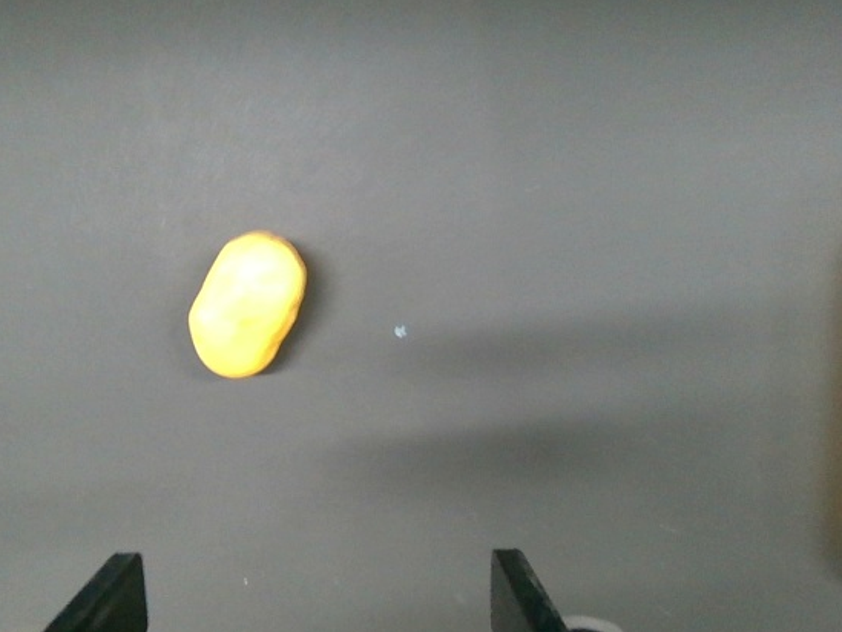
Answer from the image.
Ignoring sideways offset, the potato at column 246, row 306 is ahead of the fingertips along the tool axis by 19.6 centimeters.
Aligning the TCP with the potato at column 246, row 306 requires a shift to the left.
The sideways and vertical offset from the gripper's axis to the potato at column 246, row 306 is 5.6 centimeters to the left and 8.1 centimeters up.
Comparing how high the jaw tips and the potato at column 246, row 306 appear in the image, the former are lower.
